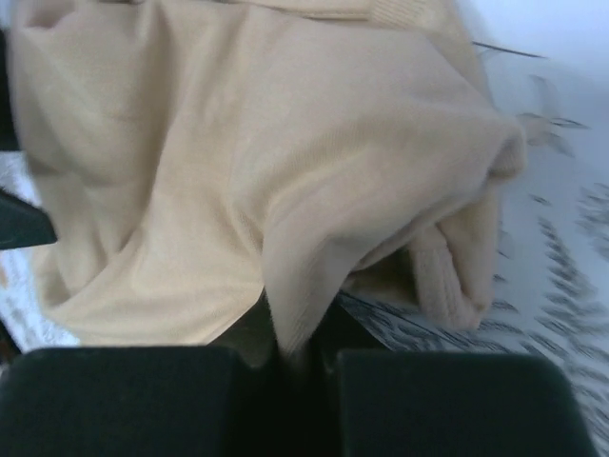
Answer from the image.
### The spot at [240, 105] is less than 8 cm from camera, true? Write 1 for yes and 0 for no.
0

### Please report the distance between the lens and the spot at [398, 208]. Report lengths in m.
Roughly 0.093 m.

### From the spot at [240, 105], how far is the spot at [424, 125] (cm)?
Roughly 7.7 cm.

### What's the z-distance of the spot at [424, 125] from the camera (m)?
Roughly 0.093 m.

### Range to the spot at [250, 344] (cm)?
Roughly 7.8 cm.

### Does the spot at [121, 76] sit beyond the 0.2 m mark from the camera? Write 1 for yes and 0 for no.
0

